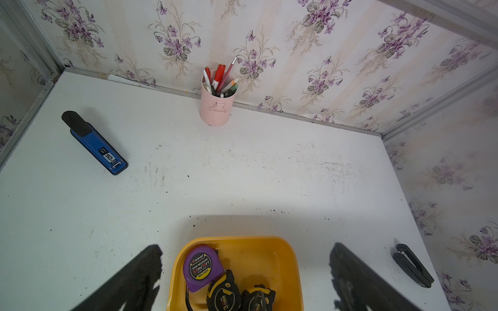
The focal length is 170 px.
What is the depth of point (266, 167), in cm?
51.7
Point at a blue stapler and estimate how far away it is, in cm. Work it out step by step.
Location: (95, 143)
Edge pixels: (86, 148), (100, 135)
Apparent size = sqrt((100 - 86)**2 + (148 - 135)**2) = 19 px
Real size ~ 3.9 cm
Depth = focal length * real size / apparent size = 170 * 3.9 / 19 = 34.9 cm
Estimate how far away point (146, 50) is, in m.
0.445
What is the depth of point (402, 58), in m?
0.494
